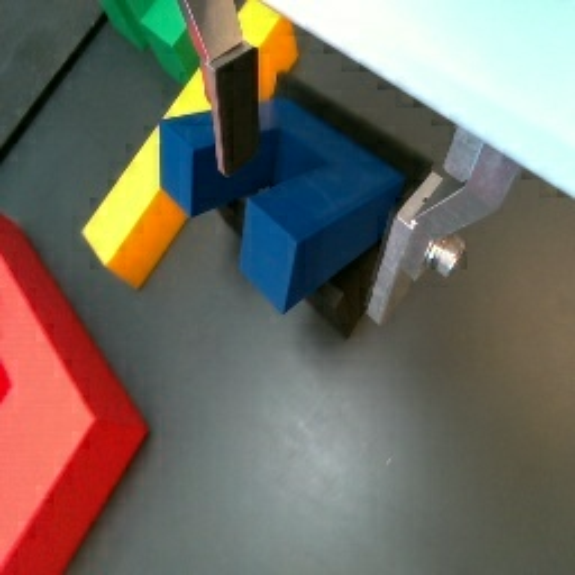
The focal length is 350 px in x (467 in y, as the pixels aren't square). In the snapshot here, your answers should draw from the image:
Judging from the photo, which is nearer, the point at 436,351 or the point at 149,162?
the point at 436,351

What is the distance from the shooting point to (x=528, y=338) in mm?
192

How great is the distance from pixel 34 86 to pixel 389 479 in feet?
1.475

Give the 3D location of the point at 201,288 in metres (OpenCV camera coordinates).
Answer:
(-0.059, -0.001, 0.262)

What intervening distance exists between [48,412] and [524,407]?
0.266 metres

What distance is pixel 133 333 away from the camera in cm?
26.9

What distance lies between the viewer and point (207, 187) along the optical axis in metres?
0.192

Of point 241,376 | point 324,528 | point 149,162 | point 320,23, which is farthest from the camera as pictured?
point 149,162

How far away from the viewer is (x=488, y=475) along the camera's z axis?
0.181m

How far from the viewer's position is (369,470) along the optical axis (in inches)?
7.76

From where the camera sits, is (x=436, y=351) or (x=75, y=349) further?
(x=75, y=349)

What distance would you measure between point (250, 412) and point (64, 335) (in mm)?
136

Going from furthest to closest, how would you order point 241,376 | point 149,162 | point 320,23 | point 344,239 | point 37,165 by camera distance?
point 37,165 → point 149,162 → point 241,376 → point 344,239 → point 320,23

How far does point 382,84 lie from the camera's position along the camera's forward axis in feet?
0.875

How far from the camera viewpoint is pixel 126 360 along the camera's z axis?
0.264 m

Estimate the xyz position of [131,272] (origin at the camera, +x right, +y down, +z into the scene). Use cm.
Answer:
(-11.3, -1.0, 26.5)

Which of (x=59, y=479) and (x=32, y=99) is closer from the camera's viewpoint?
(x=59, y=479)

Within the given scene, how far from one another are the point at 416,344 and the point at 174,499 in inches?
6.63

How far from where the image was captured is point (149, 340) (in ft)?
0.863

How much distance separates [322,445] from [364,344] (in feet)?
0.172

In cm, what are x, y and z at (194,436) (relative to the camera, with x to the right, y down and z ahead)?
(-5.7, 7.3, 23.2)

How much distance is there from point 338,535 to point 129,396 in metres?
0.161

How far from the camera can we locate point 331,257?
6.72 inches
